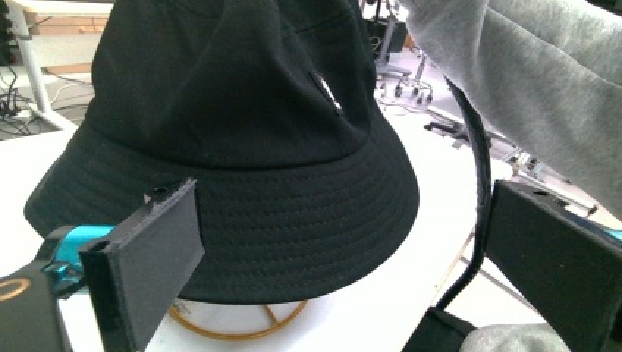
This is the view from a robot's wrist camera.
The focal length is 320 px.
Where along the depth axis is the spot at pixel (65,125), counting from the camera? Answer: about 154.1 cm
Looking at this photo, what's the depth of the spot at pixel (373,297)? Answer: about 34.3 cm
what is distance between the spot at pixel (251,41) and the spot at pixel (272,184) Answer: about 7.5 cm
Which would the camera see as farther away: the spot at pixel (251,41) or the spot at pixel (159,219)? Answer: the spot at pixel (251,41)
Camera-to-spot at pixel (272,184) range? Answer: about 17.6 cm
